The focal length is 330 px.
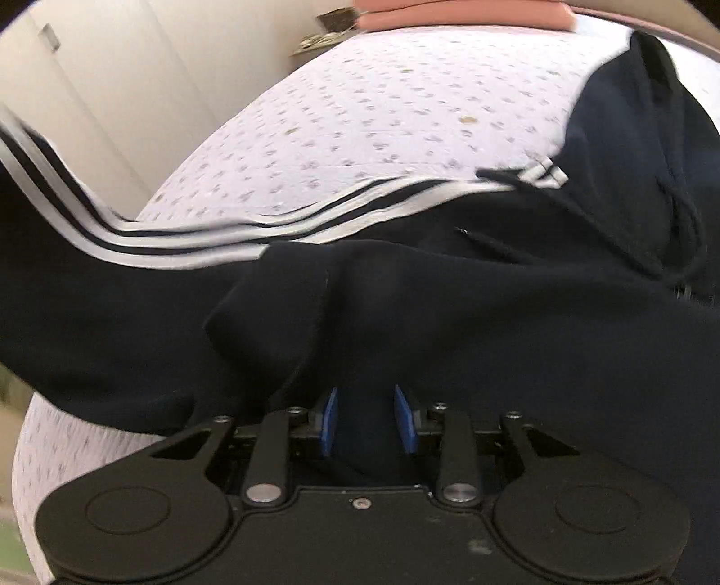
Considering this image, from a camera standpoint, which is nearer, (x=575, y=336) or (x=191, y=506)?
(x=191, y=506)

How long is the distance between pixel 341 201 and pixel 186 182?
28.2 centimetres

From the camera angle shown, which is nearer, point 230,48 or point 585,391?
point 585,391

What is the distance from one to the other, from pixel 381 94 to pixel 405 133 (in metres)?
0.132

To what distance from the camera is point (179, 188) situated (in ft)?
1.272

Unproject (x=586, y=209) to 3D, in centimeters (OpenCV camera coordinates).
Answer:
(14.3, -6.9, 17.7)

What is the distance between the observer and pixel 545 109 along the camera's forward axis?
10.87 inches

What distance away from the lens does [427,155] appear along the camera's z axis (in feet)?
0.878

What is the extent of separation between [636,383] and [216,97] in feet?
4.840

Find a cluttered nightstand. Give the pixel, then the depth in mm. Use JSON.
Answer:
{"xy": [325, 39], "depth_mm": 1180}

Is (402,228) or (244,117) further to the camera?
(244,117)

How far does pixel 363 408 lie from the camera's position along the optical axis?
0.126 meters

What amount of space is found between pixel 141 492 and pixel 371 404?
0.297 ft

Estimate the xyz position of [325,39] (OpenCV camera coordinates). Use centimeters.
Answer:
(-19.2, -129.5, 118.0)

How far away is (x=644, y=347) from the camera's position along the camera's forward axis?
11.2 cm

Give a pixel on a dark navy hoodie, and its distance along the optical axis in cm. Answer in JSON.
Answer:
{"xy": [495, 314], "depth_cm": 12.8}

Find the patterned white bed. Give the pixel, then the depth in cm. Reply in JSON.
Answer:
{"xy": [382, 112], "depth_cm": 33.8}

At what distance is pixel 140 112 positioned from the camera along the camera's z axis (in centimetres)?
79.7

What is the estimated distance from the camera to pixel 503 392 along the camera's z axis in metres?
0.121

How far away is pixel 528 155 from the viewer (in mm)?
238
